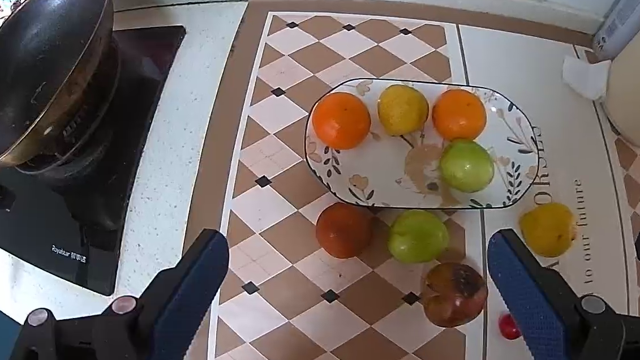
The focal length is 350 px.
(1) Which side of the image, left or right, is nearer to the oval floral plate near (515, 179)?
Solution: right
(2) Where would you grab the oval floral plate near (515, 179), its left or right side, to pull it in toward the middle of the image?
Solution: left
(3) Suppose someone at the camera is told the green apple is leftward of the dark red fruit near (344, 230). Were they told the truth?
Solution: no
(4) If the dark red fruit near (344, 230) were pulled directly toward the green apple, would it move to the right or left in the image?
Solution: right
